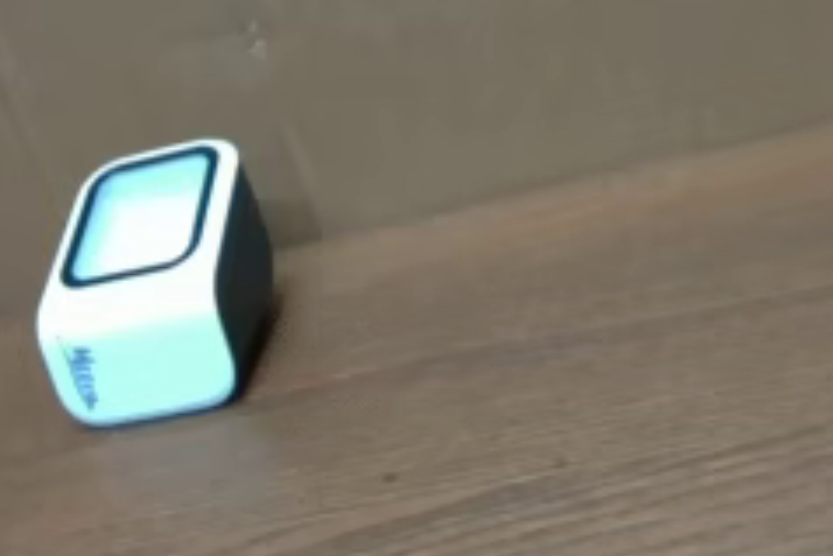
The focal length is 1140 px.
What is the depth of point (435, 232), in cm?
62.8
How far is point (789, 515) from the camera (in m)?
0.363
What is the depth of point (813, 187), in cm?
55.7
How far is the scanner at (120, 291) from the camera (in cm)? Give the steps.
Physical size: about 11.4 cm
Edges: (38, 308), (272, 261)
Size in pixels = sqrt((272 - 38)^2 + (308 - 261)^2) = 239 px
Distance = focal length * physical size / size in pixels = 1140 * 11.4 / 239 = 54.4 cm
